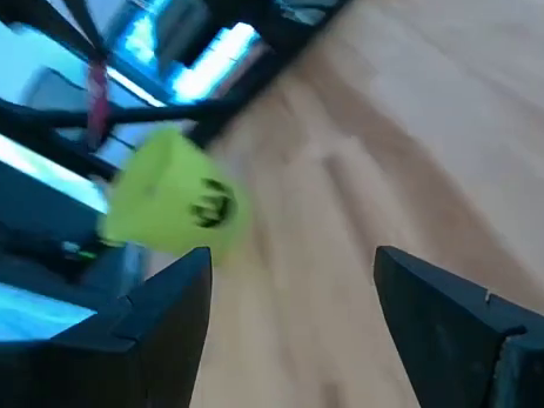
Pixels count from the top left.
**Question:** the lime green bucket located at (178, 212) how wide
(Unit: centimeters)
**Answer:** approximately 11.9 centimeters

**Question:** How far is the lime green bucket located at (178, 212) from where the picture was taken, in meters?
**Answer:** approximately 0.393 meters

